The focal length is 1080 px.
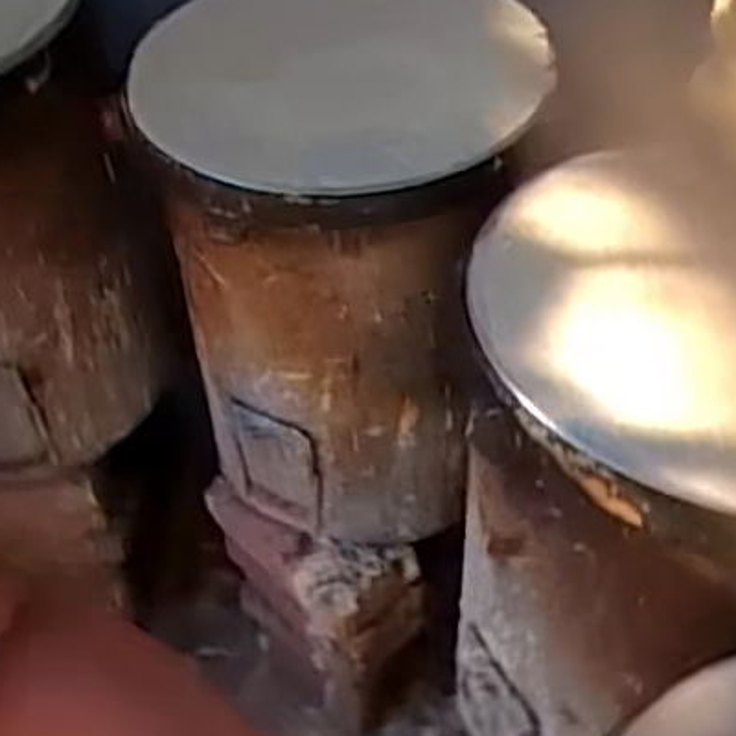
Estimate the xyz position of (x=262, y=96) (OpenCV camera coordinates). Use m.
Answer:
(-0.098, -0.253, 0.991)

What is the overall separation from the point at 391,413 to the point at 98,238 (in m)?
0.372

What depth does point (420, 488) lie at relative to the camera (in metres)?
1.143

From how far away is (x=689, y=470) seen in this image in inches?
24.97

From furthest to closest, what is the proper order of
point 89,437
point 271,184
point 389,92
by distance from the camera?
point 89,437 → point 389,92 → point 271,184

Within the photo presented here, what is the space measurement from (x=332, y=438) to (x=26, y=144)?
1.316 feet

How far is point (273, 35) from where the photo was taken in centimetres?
99.0

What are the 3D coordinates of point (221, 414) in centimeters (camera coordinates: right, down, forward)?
(-15.6, 5.0, 114.8)

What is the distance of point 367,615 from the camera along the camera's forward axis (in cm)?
118.0

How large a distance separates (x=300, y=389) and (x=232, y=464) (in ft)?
0.717

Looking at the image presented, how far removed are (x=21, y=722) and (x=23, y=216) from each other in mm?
748

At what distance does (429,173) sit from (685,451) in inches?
13.23

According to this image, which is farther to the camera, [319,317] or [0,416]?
[0,416]

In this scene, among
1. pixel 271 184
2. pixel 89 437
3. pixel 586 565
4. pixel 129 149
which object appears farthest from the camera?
pixel 89 437

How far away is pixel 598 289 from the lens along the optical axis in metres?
0.741

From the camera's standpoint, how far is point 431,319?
3.171ft

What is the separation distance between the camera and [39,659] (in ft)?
1.203

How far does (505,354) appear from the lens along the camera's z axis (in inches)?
28.44

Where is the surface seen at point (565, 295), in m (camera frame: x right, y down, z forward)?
(0.136, -0.050, 0.747)

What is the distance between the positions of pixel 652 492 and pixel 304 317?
0.413 m

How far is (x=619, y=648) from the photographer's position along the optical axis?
2.486 feet

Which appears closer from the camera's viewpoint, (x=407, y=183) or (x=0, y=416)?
(x=407, y=183)

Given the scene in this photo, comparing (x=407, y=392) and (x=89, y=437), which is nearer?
(x=407, y=392)
